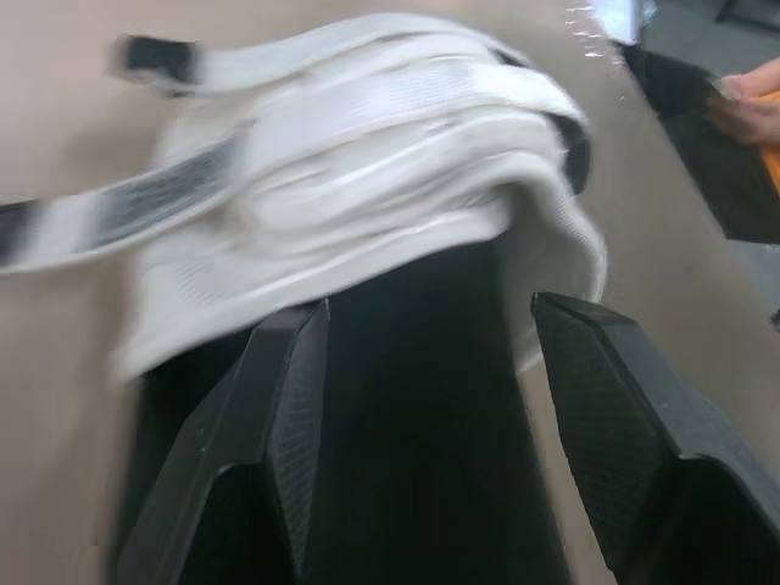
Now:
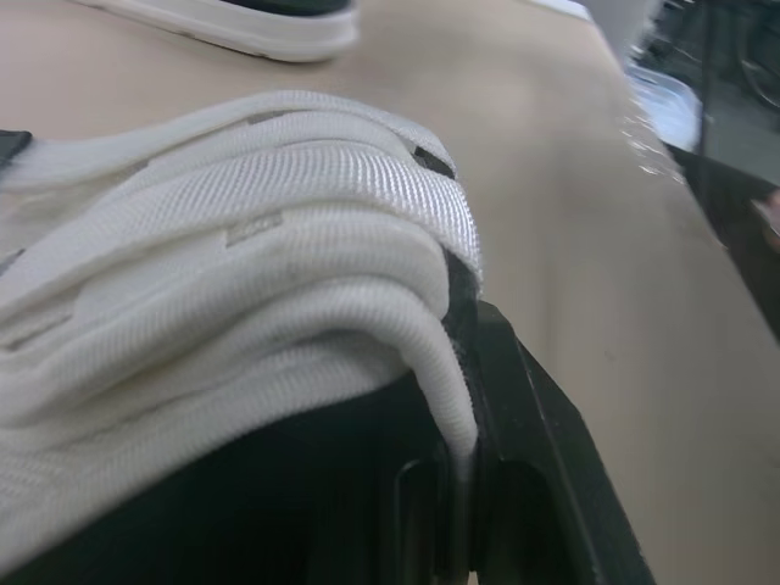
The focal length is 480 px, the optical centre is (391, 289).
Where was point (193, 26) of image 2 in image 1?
out of view
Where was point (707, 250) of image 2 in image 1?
[641, 118]
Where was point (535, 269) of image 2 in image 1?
hidden
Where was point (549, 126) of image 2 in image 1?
[498, 18]
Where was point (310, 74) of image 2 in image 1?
out of view
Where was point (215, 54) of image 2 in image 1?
out of view
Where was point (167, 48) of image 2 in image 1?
out of view
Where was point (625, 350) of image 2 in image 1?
hidden
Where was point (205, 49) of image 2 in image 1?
out of view
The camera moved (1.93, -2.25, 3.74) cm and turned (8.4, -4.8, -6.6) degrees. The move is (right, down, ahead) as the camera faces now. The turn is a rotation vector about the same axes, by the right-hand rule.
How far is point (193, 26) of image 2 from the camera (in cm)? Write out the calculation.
In image 1: out of view, so can't triangulate
Depth ~ 25.6 cm
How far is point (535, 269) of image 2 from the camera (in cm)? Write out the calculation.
In image 1: hidden, so can't triangulate
Depth ~ 18.9 cm
